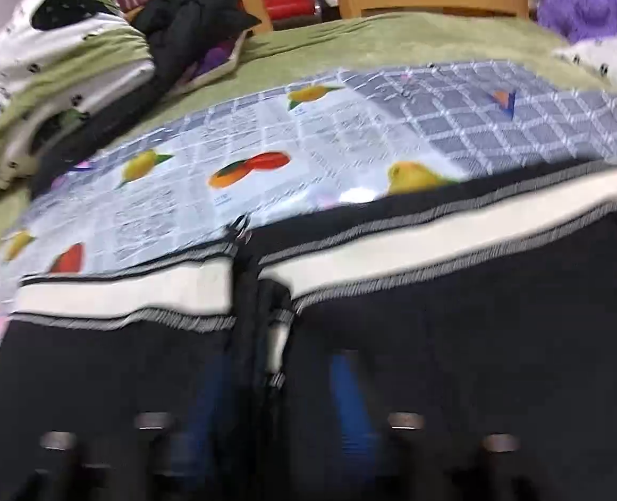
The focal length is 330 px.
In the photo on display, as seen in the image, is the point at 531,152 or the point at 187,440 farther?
the point at 531,152

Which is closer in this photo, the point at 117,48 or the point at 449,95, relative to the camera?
the point at 449,95

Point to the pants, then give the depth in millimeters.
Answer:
(486, 338), 150 millimeters

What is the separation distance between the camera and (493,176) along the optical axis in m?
0.213

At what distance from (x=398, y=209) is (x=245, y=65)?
2.090 feet

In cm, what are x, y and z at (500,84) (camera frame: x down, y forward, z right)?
(-24.9, 38.1, 28.8)

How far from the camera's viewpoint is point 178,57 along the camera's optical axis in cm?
54.6

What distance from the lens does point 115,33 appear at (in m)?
0.468

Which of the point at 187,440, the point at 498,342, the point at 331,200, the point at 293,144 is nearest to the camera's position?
the point at 187,440

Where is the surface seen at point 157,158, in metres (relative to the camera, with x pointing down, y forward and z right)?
(-0.126, 0.390, -0.196)

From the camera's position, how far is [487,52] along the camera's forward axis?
0.523 meters

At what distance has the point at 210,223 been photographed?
0.911 ft

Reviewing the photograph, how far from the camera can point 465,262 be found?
0.180 meters

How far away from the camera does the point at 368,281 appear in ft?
0.615

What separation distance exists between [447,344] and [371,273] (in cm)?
6.0

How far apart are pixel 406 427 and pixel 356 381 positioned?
28mm

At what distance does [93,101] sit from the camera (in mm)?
496

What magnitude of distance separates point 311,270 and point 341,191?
9.9 cm
